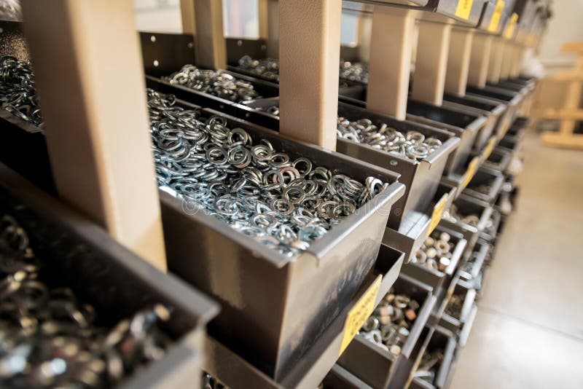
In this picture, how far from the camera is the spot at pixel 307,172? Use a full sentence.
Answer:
The camera depth at the spot at pixel 307,172 is 26.0 inches.
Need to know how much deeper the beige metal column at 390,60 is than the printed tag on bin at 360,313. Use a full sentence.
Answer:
The camera's distance to the beige metal column at 390,60 is greater than its distance to the printed tag on bin at 360,313 by 12.4 inches.
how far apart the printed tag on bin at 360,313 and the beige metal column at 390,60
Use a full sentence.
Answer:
The printed tag on bin at 360,313 and the beige metal column at 390,60 are 19.8 inches apart.
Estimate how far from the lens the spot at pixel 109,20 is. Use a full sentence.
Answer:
The spot at pixel 109,20 lies at roughly 15.0 inches from the camera.
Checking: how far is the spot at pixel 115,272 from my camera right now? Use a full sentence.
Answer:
The camera depth at the spot at pixel 115,272 is 15.0 inches.
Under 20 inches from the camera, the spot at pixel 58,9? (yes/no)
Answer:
Yes
